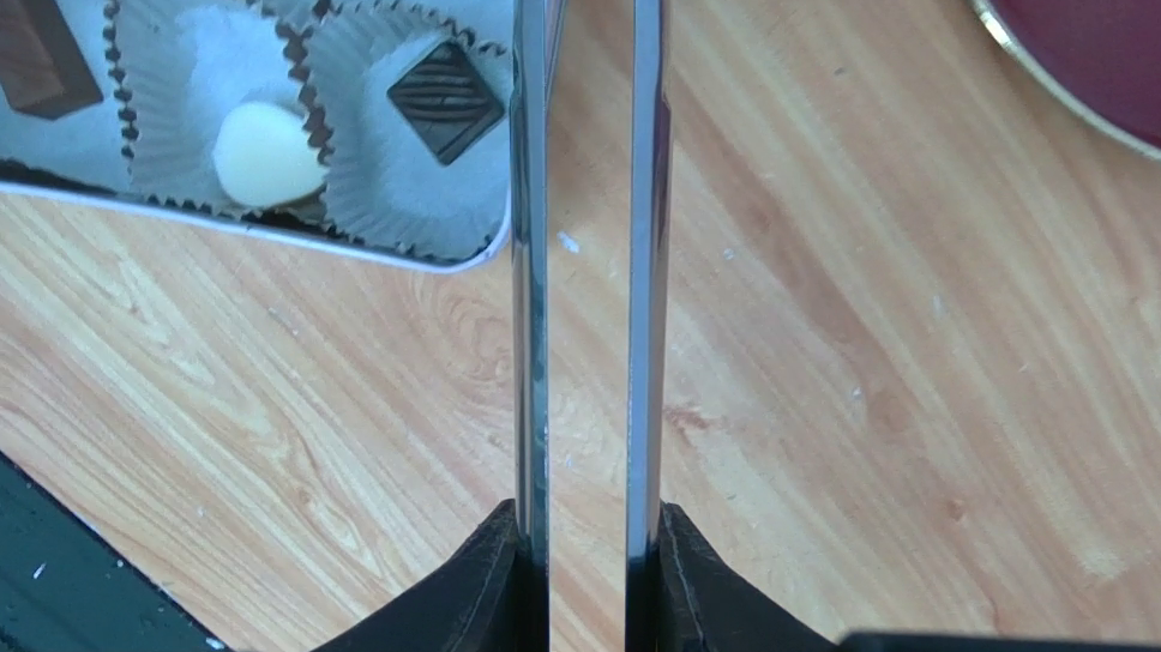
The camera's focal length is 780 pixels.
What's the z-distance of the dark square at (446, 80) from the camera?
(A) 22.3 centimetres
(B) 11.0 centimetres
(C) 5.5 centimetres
(A) 22.3 centimetres
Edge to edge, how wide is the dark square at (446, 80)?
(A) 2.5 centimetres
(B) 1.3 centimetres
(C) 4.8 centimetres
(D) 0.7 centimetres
(A) 2.5 centimetres
